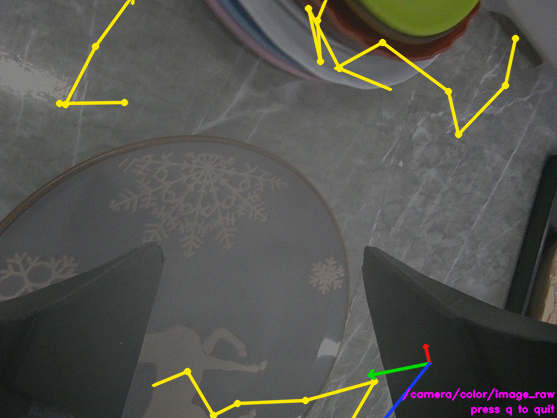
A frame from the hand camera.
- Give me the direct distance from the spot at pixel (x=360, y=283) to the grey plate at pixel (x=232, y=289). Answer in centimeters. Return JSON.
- {"answer_cm": 12.0}
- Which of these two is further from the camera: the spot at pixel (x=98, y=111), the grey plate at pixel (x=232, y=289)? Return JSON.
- {"answer": "grey plate at pixel (x=232, y=289)"}
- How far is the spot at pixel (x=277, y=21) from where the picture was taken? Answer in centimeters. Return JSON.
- {"answer_cm": 15.4}
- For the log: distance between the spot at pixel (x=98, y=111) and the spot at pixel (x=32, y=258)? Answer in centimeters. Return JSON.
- {"answer_cm": 7.3}
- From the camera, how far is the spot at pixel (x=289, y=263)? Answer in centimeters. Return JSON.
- {"answer_cm": 22.5}
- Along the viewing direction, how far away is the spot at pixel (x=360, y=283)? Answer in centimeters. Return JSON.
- {"answer_cm": 28.4}
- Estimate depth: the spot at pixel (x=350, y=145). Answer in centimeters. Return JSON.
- {"answer_cm": 25.6}
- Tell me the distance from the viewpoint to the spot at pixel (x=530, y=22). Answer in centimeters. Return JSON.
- {"answer_cm": 31.3}
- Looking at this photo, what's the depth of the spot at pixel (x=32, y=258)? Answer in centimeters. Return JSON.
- {"answer_cm": 14.6}
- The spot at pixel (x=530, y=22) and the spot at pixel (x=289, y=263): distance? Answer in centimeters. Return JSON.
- {"answer_cm": 31.1}
